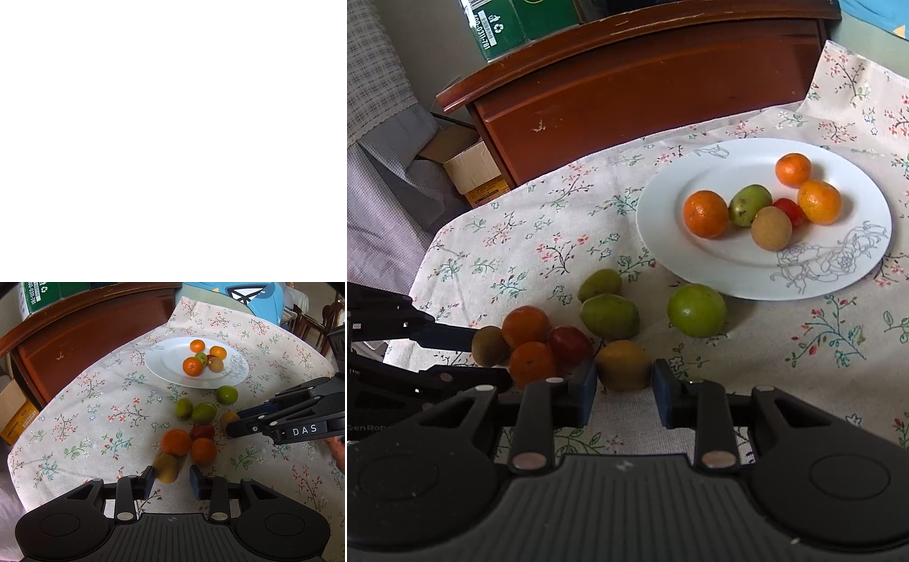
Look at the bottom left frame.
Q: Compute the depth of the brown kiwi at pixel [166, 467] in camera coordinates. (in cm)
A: around 14.8cm
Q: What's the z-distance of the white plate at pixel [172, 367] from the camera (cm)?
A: around 27.6cm
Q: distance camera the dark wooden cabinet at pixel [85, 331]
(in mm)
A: around 227mm
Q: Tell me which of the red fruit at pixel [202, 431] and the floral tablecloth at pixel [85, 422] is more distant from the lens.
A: the floral tablecloth
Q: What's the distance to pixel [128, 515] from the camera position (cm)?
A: around 6.2cm
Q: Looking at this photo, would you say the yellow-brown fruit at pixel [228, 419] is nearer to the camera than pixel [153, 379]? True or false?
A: true
